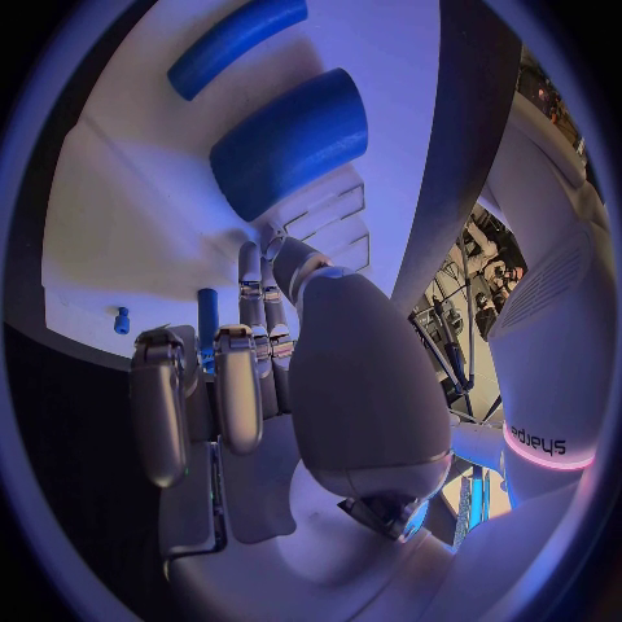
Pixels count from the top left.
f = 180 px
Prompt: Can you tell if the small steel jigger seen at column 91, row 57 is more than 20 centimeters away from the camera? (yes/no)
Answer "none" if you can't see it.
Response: none

Prompt: Point to a small blue peg. Answer "none" if you can't see it.
Response: column 206, row 318

Prompt: Identify the one closer to the camera: the surface at column 375, row 245 or the surface at column 244, row 162.
Response: the surface at column 244, row 162

Prompt: Find a thick blue cylinder. Give the pixel, then the depth in cm. Answer "none" if you can't see it.
Response: column 288, row 144, 4.9 centimeters

